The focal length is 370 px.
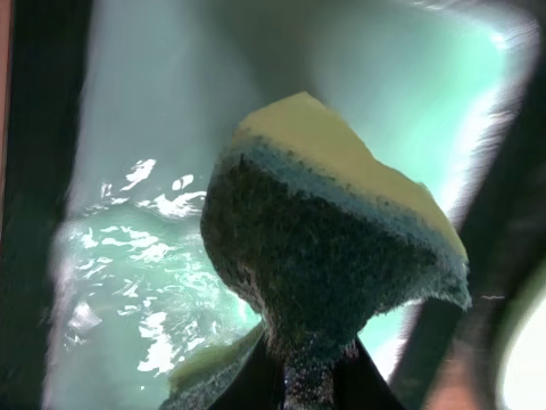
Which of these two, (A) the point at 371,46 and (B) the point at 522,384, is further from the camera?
(B) the point at 522,384

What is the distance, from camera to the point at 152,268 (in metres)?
0.168

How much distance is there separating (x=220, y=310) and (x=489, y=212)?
0.138 m

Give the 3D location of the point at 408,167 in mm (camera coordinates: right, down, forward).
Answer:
(61, -16, 159)

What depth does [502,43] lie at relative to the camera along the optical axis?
0.142 metres

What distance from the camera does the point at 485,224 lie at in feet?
0.565

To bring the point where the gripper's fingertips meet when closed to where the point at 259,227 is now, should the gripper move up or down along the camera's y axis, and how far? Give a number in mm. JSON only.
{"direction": "up", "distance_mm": 29}

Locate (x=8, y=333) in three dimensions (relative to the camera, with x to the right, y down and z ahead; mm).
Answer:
(-119, 58, 177)

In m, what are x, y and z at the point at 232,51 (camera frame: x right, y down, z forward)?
(-0.015, -0.057, 0.138)

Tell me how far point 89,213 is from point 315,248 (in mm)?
117

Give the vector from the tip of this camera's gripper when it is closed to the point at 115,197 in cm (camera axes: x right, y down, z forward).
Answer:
(-7.1, -3.7, 6.1)

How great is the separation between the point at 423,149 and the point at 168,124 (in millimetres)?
107

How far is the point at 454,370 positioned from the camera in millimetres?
209

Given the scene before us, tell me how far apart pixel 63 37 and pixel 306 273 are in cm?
12.3

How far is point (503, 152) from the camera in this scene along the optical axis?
159 millimetres

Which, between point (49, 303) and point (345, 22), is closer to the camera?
point (345, 22)

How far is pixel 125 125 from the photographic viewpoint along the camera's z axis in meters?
0.146

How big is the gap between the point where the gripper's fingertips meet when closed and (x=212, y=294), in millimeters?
88

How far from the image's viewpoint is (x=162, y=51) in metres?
0.137

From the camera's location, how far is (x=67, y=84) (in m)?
0.141

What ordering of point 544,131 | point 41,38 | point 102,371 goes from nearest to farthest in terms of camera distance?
point 41,38, point 544,131, point 102,371

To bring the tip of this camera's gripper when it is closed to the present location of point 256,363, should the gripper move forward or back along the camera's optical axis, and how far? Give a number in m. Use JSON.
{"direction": "back", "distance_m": 0.027}

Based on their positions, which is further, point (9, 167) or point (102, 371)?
point (102, 371)

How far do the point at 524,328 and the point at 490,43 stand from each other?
6.39 inches

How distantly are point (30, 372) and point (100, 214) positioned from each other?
91 millimetres

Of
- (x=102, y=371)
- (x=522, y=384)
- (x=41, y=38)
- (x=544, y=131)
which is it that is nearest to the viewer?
(x=41, y=38)

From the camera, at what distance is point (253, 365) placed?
0.068 m
